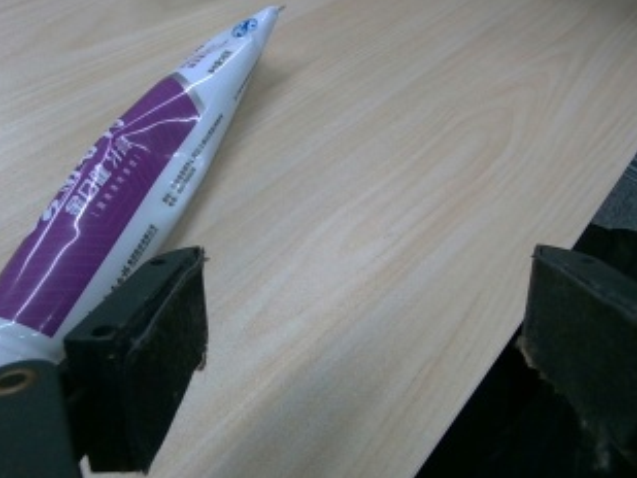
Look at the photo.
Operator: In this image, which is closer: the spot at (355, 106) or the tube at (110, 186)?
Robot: the tube at (110, 186)
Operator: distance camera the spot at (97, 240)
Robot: 5.5 inches
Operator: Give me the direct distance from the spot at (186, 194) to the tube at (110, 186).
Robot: 1.1 inches
